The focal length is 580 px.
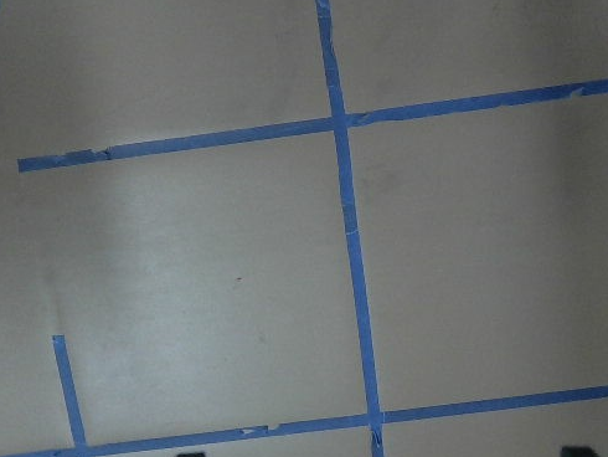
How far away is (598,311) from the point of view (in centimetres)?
44.5

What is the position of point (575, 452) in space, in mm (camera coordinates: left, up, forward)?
(-65, -54, 132)

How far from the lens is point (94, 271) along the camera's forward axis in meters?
0.467

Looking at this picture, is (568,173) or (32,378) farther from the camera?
(32,378)

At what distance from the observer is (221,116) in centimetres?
44.7

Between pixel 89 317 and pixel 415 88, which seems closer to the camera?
pixel 415 88

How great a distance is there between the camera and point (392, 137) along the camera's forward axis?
0.440 m

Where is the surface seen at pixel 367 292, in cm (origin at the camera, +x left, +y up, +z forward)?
(-5.1, -5.1, 45.5)

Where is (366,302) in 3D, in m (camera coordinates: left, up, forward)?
(-0.050, -0.059, 0.456)

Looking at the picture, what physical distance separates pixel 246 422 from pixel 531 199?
0.291m

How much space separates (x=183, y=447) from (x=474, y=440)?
24.3cm

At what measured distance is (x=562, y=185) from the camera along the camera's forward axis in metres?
0.435

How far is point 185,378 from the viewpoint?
18.63 inches

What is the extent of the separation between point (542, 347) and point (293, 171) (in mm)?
243

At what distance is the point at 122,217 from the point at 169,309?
0.081m

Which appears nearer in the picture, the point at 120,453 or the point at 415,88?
the point at 415,88

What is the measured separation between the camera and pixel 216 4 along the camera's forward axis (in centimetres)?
43.7

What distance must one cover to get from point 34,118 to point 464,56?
1.079ft

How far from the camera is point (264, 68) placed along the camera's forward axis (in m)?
0.440

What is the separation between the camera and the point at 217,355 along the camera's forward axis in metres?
0.469

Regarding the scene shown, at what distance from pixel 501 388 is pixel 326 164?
9.04 inches
